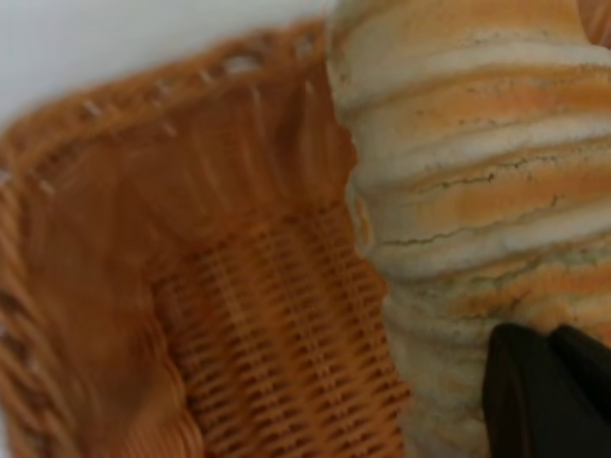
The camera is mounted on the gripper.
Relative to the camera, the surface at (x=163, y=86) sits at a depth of 18.5 centimeters.
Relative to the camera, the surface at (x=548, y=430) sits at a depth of 8.8 centimeters.
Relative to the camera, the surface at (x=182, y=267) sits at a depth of 24.6 centimeters.
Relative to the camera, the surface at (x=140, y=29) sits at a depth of 27.8 centimeters.
